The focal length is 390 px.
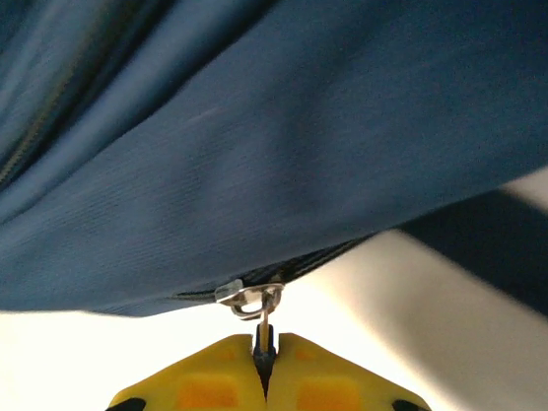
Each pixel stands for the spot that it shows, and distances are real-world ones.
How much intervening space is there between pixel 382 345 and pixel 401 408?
5.9 cm

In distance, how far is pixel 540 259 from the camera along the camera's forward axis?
9.8cm

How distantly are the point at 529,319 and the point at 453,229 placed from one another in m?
0.03

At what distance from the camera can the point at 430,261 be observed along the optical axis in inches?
4.43

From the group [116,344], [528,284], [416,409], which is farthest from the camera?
[116,344]

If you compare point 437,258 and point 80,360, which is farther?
point 80,360

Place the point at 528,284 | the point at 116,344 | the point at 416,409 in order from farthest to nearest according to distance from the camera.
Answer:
1. the point at 116,344
2. the point at 528,284
3. the point at 416,409

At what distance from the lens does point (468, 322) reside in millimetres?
106

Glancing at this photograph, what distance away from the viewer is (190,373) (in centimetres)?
7.1

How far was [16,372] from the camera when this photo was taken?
0.23m

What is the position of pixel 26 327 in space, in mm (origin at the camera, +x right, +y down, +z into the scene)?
(-151, 74, 227)

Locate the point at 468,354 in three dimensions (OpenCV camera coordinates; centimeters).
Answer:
(5.3, 4.1, 10.5)

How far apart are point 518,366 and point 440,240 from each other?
3.7 cm

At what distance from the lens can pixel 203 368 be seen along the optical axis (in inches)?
2.86

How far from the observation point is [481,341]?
0.340 feet

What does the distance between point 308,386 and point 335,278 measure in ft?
0.20

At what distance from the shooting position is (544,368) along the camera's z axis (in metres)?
0.10

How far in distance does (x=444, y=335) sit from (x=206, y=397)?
0.07m

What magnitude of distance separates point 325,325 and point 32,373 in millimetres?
195

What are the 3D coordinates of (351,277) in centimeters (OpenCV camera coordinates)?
(2.5, 2.3, 12.5)

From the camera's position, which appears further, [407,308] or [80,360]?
[80,360]

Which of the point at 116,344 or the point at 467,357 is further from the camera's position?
the point at 116,344

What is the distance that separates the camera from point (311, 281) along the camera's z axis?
0.13 m
